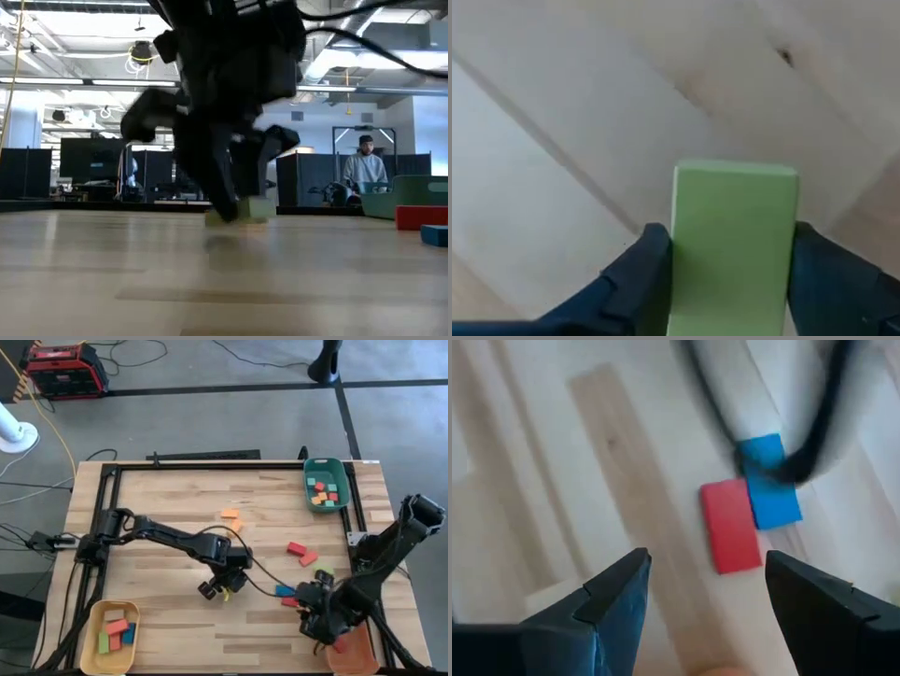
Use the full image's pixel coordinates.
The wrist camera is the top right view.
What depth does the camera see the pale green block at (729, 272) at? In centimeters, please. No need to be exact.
9 centimeters
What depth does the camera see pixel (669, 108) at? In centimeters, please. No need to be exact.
13 centimeters
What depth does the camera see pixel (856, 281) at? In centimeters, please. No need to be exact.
7 centimeters
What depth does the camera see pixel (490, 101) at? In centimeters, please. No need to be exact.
13 centimeters
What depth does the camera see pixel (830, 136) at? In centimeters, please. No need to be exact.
13 centimeters
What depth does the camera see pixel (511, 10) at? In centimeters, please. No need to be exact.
14 centimeters
